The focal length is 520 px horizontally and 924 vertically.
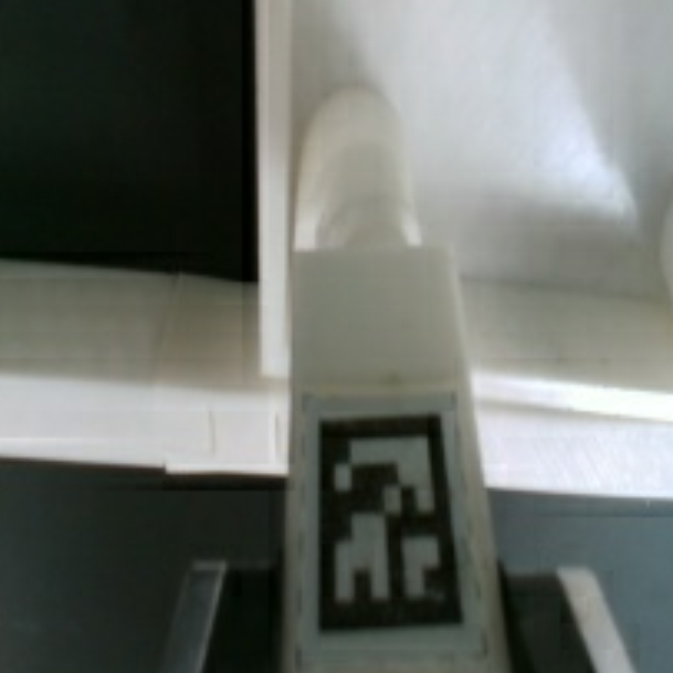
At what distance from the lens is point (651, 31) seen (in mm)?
144

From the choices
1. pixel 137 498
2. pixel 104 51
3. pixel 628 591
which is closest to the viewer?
pixel 104 51

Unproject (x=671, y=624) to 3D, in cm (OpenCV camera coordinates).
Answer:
(16.8, 8.1, 25.9)

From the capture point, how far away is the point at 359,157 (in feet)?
0.37

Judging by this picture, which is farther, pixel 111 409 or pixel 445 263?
pixel 111 409

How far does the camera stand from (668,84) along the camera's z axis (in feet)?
0.49

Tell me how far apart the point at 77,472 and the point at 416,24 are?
0.17 m

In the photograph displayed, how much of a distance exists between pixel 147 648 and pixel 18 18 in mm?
183

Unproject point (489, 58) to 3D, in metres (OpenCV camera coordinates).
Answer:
(0.044, -0.045, 0.148)

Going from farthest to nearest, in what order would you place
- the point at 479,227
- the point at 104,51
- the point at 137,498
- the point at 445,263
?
the point at 137,498 > the point at 479,227 > the point at 104,51 > the point at 445,263

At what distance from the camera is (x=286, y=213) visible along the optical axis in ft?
0.45

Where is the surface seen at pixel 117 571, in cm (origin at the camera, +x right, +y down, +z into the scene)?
(-9.9, 6.0, 24.3)

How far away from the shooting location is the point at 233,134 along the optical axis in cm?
15.8

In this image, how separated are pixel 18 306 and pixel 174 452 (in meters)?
0.06

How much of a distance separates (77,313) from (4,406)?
0.97 inches

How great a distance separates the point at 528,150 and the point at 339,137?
63mm

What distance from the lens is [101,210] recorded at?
169mm

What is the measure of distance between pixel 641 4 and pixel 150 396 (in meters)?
0.15

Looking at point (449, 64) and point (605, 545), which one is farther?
point (605, 545)

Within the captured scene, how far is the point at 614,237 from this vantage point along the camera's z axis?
0.558 feet

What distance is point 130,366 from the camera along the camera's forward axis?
0.16m

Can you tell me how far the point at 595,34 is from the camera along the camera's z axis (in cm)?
14.5

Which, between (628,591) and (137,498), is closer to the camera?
(137,498)
